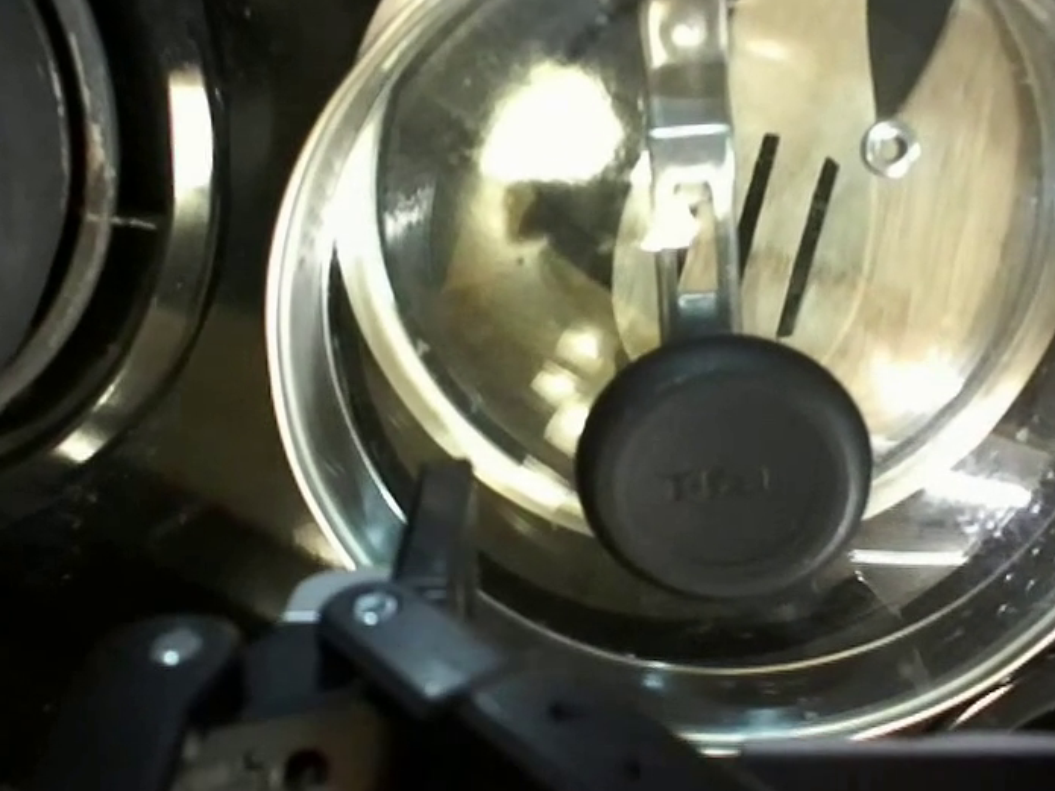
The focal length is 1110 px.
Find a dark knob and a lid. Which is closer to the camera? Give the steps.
Dark knob: pixel (726, 439), depth ≈ 19.4 cm
Lid: pixel (577, 237), depth ≈ 27.2 cm
Depths: 19.4 < 27.2
Closer to the camera: dark knob
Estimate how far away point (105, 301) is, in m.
0.287
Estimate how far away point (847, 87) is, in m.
0.254
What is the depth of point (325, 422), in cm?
27.3
